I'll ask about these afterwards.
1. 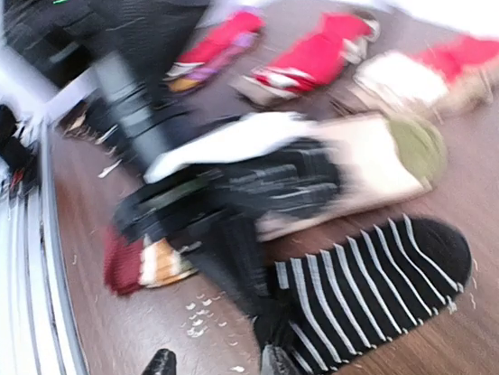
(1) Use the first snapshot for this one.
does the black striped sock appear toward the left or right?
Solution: right
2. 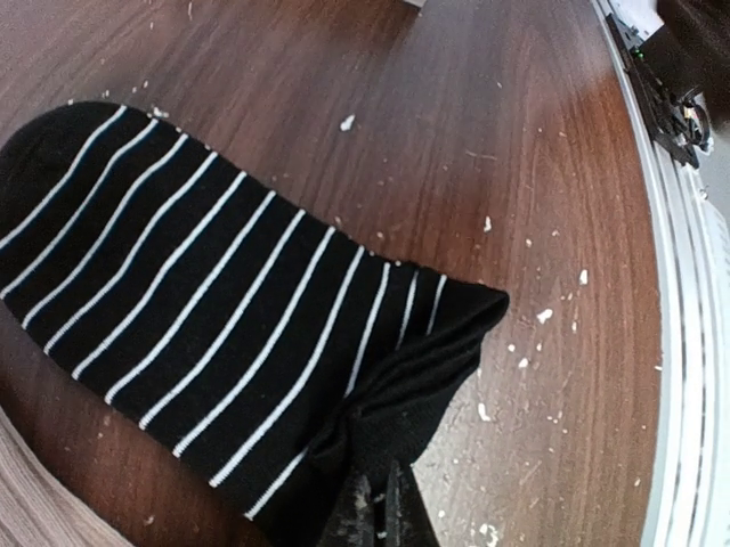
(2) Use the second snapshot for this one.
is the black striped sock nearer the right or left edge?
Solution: left
